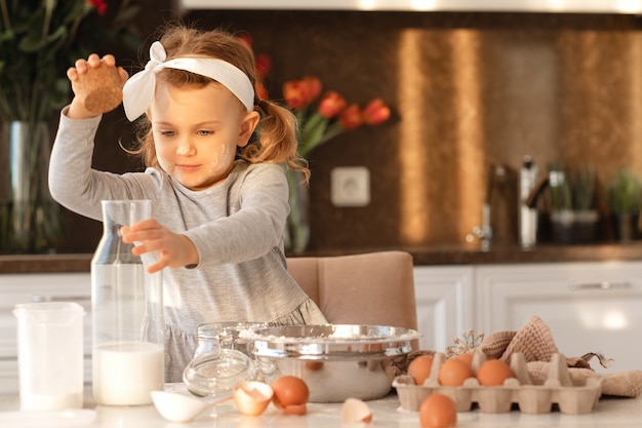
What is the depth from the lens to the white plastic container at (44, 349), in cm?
202.0
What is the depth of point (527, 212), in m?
5.323
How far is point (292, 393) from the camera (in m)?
1.972
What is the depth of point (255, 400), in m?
1.958
